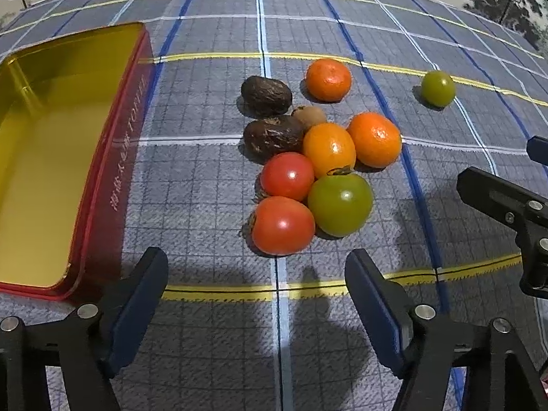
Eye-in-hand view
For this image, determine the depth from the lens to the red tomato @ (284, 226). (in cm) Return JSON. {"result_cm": 14.4}
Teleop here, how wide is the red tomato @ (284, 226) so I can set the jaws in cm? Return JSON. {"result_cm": 3.3}
